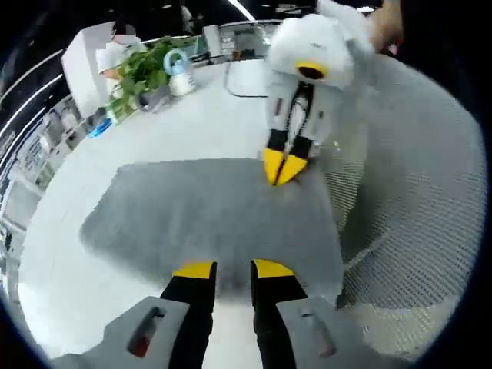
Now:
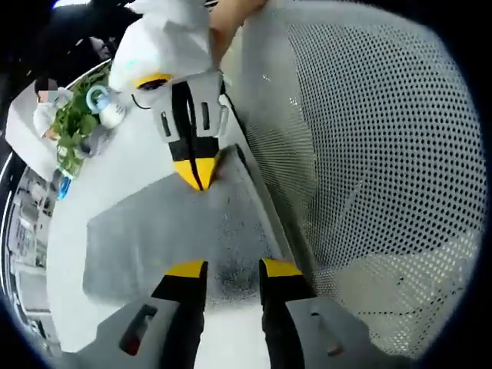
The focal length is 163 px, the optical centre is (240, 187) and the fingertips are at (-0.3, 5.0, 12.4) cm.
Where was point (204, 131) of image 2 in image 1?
[310, 134]
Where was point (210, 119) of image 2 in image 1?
[319, 127]
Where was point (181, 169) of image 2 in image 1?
[269, 157]
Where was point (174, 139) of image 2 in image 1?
[279, 128]
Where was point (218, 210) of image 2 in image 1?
[287, 211]
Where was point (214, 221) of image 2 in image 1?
[278, 220]
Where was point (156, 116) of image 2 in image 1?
[271, 99]
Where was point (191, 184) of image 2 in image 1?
[268, 175]
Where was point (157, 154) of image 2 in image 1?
[226, 135]
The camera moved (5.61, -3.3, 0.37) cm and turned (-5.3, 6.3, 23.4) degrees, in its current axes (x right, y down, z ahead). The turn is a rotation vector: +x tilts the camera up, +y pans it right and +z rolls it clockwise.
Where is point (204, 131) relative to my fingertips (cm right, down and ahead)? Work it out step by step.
Same point in image 1: (310, 134)
Lens distortion: too large to triangulate
Depth ≈ 14.6 cm
Right of the camera ≈ -3.3 cm
Down from the camera ≈ -5.3 cm
From the fingertips = (right, down, depth) − fingertips = (-3.3, -5.3, 14.6) − (-0.3, 5.0, 12.4) = (-3.0, -10.3, 2.2) cm
Would the fingertips close on that exact spot? no
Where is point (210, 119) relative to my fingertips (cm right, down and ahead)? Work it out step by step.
Same point in image 1: (319, 127)
Lens distortion: too large to triangulate
Depth ≈ 14.0 cm
Right of the camera ≈ -2.8 cm
Down from the camera ≈ -6.2 cm
From the fingertips = (right, down, depth) − fingertips = (-2.8, -6.2, 14.0) − (-0.3, 5.0, 12.4) = (-2.5, -11.2, 1.6) cm
Would the fingertips close on that exact spot? no
